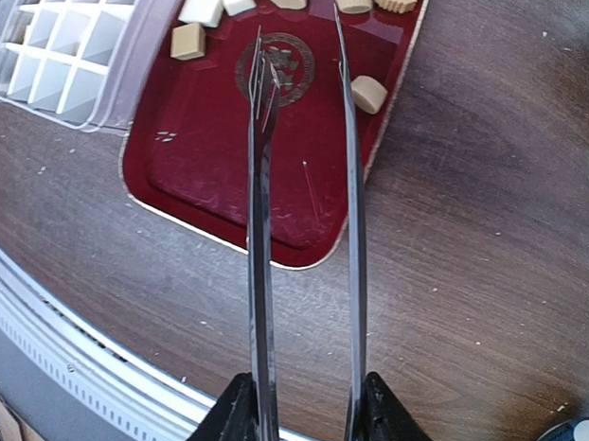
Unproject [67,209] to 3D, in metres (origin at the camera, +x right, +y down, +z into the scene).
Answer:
(-0.214, -0.009, 0.251)

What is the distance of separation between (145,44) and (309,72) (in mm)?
116

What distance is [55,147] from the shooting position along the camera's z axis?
0.245m

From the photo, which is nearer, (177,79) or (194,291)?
(177,79)

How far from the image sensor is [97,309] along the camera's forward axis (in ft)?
0.853

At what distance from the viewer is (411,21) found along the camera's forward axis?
173mm

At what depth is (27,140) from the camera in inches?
9.90

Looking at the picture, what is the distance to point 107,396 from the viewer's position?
275 mm

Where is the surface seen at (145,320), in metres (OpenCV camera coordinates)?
(-0.130, 0.087, 0.250)

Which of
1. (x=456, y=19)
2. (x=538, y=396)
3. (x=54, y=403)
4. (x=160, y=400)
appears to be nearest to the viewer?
(x=456, y=19)

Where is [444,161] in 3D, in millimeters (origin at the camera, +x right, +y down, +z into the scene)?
(99, -39, 194)

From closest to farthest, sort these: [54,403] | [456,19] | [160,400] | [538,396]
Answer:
1. [456,19]
2. [538,396]
3. [160,400]
4. [54,403]

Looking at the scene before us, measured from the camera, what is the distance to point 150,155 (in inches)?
8.81

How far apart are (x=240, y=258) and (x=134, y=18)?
181 mm

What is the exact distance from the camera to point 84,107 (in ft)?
0.658

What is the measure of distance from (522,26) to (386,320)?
0.804 feet

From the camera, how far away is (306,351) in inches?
9.02

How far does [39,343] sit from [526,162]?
523 millimetres

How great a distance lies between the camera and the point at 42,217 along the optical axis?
0.259 meters

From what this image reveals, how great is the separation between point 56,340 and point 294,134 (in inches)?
13.43

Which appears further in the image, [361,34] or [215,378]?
[215,378]

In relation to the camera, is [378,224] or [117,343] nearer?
[378,224]

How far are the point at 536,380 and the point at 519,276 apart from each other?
0.361 ft
